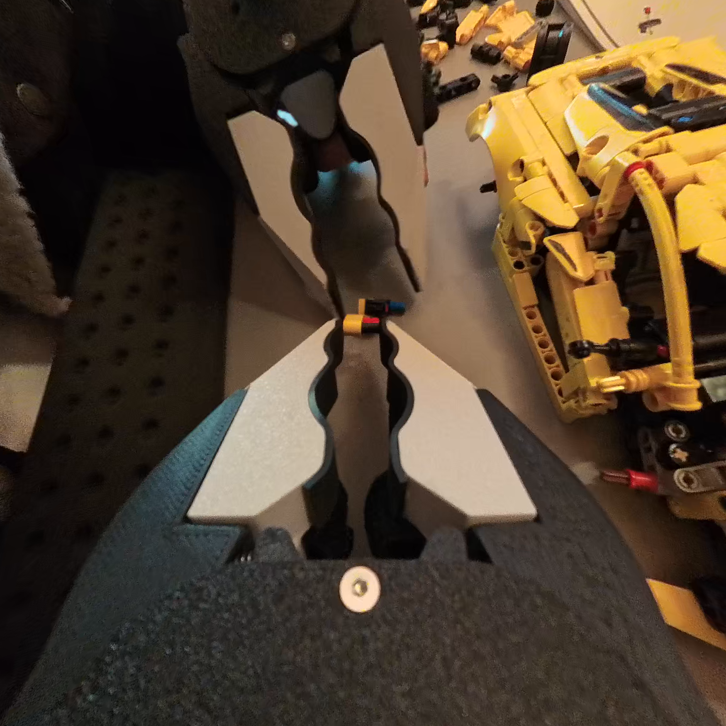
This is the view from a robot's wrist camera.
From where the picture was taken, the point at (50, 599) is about 137 millimetres away.
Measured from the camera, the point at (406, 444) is 78 millimetres away.
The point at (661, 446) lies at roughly 117 millimetres from the camera.
